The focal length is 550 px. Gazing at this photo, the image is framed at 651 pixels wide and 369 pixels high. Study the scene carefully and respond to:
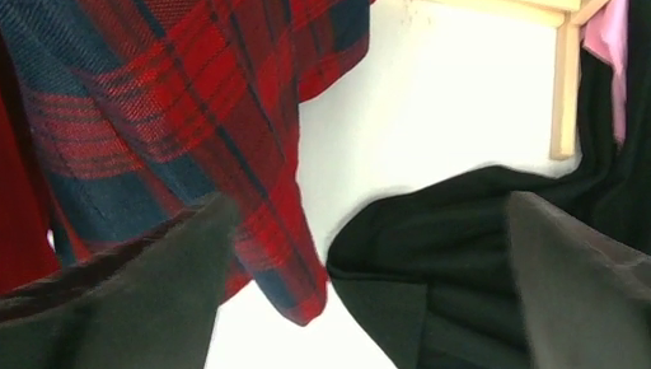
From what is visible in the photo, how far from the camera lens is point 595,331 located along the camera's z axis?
0.088 metres

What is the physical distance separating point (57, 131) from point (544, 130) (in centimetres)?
41.8

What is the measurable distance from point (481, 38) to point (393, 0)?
0.090 m

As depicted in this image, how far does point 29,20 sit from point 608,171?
16.92 inches

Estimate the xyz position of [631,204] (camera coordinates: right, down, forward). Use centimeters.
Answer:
(24.7, 1.6, 42.4)

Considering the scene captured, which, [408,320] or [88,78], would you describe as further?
[408,320]

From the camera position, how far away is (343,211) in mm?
460

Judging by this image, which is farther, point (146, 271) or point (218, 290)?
point (218, 290)

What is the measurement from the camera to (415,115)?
0.479m

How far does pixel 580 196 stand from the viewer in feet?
1.454

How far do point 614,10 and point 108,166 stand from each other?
41.9 cm

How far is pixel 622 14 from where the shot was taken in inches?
16.82

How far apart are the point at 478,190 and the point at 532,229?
0.346m

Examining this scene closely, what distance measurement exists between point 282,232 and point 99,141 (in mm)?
81

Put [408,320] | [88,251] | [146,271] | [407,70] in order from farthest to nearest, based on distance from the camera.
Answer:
[407,70], [408,320], [88,251], [146,271]

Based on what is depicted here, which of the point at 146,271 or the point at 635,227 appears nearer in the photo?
the point at 146,271

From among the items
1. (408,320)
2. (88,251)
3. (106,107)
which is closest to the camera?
(106,107)

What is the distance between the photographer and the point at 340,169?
1.530 ft

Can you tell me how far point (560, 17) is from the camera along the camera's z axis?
483mm

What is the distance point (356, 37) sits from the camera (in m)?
0.332

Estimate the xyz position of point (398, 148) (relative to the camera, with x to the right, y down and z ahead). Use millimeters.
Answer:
(64, -32, 473)

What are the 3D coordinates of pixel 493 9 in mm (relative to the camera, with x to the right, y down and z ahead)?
(158, -164, 492)

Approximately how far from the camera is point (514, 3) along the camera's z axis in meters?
0.481
